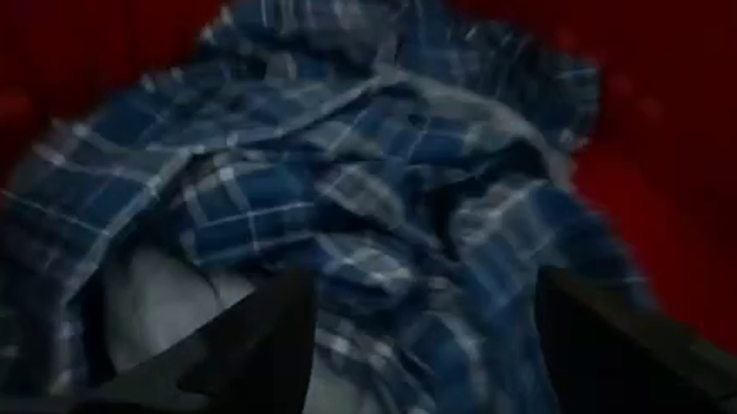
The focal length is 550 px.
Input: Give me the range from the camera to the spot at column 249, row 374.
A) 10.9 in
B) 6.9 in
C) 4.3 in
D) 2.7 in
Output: D
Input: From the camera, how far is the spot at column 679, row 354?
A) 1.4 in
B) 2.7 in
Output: B
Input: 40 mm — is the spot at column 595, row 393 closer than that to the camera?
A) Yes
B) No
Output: B
